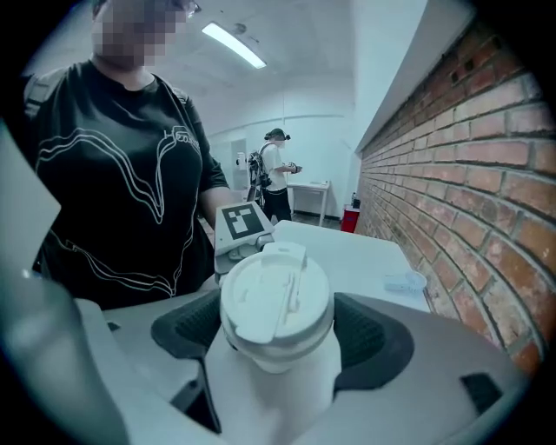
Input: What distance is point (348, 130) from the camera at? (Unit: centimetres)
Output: 184.3 centimetres.
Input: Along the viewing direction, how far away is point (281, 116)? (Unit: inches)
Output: 86.6 inches.
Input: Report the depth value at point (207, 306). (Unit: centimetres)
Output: 6.5 centimetres.
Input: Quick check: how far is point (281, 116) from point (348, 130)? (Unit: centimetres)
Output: 132.6 centimetres.
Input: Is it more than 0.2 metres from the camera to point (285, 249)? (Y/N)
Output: N.
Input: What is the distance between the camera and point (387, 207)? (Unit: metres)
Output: 0.679 metres.
